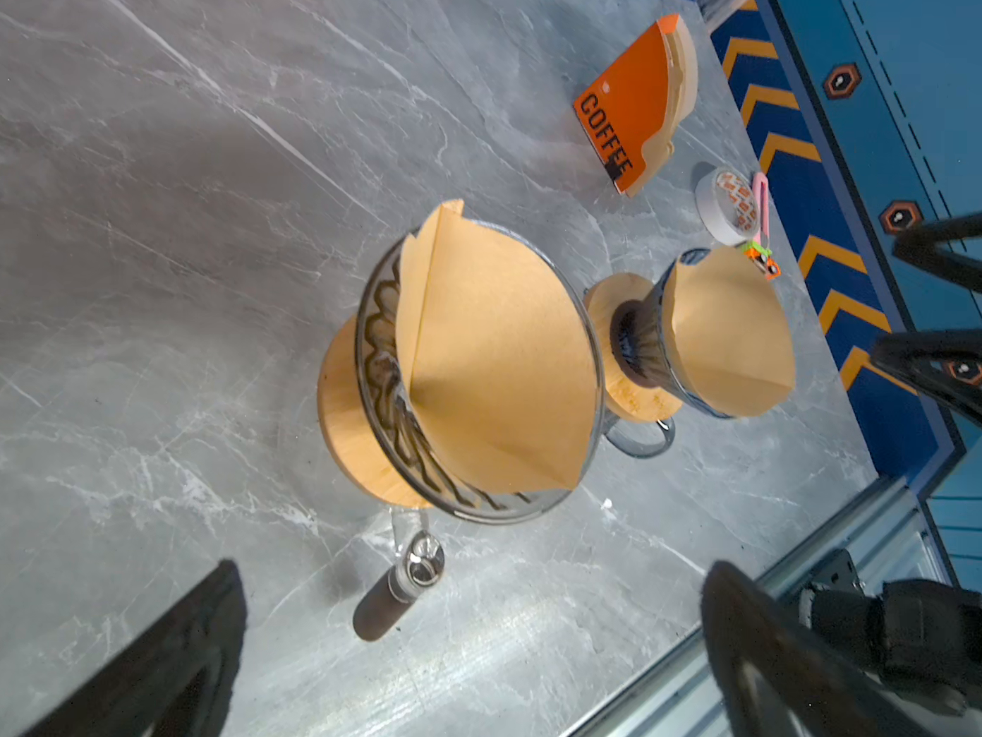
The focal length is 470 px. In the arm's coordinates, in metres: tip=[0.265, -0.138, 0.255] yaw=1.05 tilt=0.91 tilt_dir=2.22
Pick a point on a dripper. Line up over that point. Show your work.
Dripper: pixel (379, 345)
Going straight down, the gripper lands at: (290, 533)
Offset right in the picture ≈ -0.007 m, after correcting for the viewing angle (in raw pixels, the point is right of the landing spot)
Offset up in the picture ≈ 0.062 m
Picture right, in the arm's axes = (cos(yaw), sin(yaw)) = (cos(1.05), sin(1.05)) = (0.498, 0.867)
Picture up, in the arm's axes = (-sin(yaw), cos(yaw)) = (-0.867, 0.498)
Move = offset right * picture right + offset up * picture up = -0.007 * (0.498, 0.867) + 0.062 * (-0.867, 0.498) = (-0.057, 0.025) m
Target = tip + move = (0.265, -0.138) + (-0.057, 0.025) = (0.208, -0.113) m
Distance to move = sqrt((-0.057)^2 + 0.025^2) = 0.062 m
Already lined up (within 0.02 m)? 0.062 >= 0.02, so no
